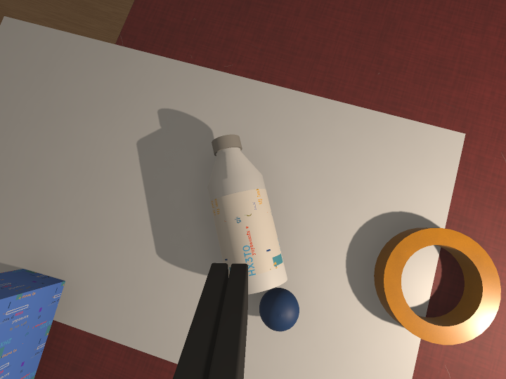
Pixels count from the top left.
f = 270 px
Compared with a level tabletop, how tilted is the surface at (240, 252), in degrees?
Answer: 14
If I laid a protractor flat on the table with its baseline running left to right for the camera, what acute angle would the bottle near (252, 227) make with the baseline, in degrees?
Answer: 77
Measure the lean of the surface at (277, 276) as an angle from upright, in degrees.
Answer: 46
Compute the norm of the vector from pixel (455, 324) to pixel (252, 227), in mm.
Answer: 215
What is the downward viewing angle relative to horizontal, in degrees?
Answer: 82
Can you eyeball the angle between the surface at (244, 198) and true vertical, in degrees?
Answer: 75
